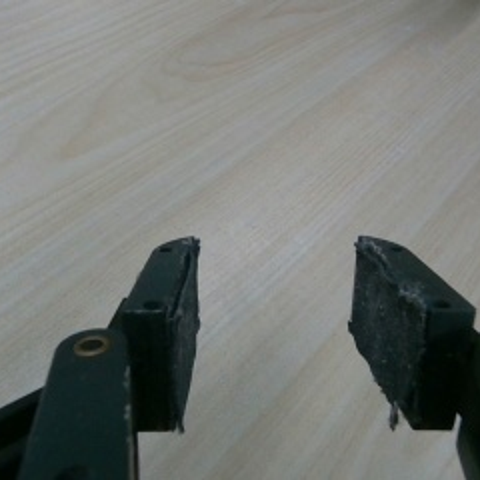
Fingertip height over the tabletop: 5.0 centimetres
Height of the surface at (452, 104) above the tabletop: 0.0 centimetres
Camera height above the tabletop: 14.8 centimetres
